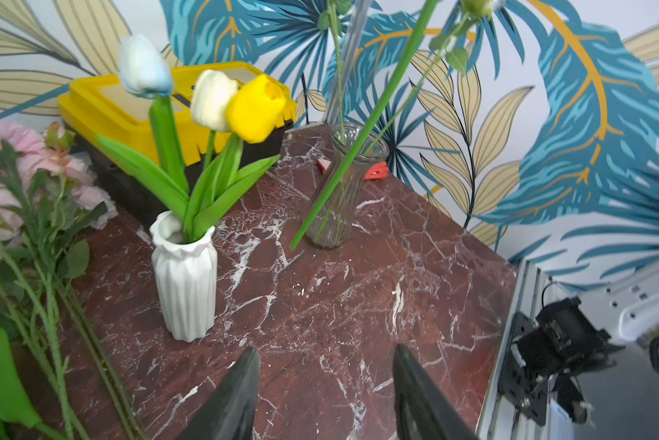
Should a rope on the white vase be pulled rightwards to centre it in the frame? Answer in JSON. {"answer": "yes"}
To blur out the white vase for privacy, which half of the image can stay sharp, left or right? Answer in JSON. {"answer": "right"}
